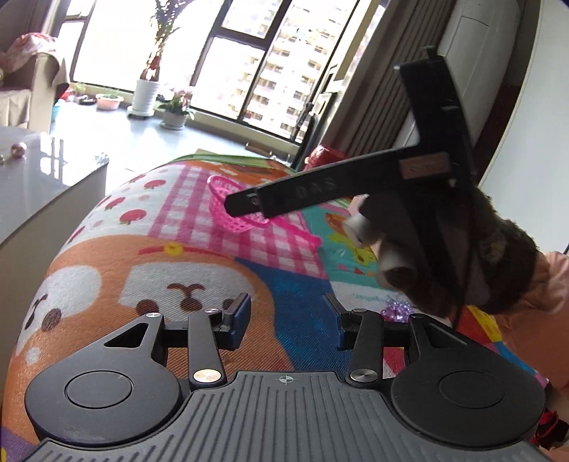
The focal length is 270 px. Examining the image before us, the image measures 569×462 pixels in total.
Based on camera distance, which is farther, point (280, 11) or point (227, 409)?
point (280, 11)

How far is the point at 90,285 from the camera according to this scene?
15.7cm

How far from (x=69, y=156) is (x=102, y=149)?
29.4 centimetres

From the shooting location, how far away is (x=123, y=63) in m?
2.332

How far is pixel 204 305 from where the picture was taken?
18.6 centimetres

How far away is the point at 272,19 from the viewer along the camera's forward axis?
7.460ft

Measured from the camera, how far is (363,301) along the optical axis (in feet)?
0.911

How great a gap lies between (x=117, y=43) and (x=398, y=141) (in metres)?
3.450

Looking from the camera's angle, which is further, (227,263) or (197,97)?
(197,97)

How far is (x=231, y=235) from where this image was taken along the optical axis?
0.276m

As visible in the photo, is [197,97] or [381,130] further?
[197,97]

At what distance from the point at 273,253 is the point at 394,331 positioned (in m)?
0.204

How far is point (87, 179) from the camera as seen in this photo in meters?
0.479

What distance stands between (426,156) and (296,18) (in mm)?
3237

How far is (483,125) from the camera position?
2.892ft

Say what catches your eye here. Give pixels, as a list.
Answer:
- dark furry sleeve [511, 261]
- sieve [219, 203]

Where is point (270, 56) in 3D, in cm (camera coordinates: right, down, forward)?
(-16.6, -202.5, 254.4)

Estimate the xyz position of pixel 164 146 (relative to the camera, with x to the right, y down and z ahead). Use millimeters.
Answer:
(-1008, -728, 1970)
